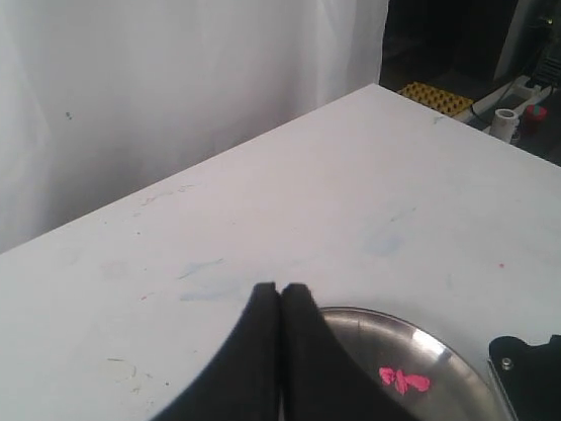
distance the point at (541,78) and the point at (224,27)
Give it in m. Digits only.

1.609

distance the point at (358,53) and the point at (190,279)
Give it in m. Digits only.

0.644

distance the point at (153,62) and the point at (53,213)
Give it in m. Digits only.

0.250

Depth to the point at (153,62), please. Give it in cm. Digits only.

68.5

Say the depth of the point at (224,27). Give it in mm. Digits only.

743

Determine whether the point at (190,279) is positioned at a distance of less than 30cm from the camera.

no

